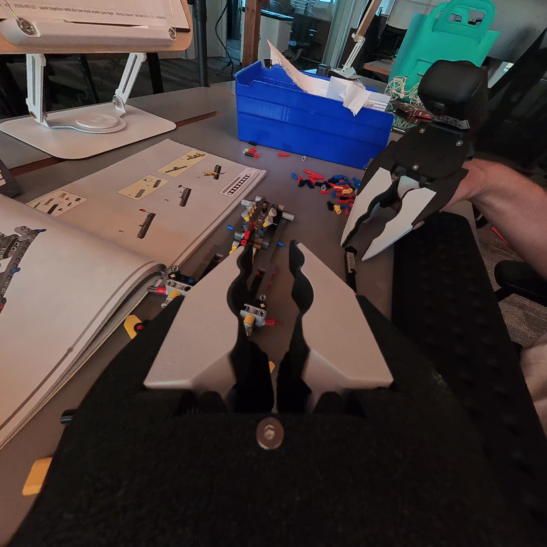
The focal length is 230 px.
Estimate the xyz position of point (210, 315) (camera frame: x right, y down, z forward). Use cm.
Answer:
(-2.3, 1.6, 8.5)

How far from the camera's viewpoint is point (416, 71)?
0.974 metres

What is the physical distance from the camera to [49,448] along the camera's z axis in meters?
0.134

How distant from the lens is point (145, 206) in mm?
281

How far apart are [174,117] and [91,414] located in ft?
1.950

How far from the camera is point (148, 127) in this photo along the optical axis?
1.415 ft

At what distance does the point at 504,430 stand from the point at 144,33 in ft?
1.860

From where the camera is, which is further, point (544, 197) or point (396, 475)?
point (544, 197)

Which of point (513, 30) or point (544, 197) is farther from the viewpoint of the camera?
point (513, 30)

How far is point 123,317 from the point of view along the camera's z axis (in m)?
0.186

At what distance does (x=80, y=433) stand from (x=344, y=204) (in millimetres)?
382

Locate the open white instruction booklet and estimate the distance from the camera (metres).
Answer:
(124, 225), 0.255 metres

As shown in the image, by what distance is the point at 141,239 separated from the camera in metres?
0.244

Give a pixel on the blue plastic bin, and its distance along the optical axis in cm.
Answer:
(296,121), 41.8 cm

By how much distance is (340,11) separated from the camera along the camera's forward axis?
4899 millimetres

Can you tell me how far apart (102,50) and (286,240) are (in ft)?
1.112

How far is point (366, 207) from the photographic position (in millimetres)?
278

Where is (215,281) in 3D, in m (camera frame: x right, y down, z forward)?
(-0.026, 0.004, 0.103)

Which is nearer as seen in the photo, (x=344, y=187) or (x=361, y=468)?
(x=361, y=468)
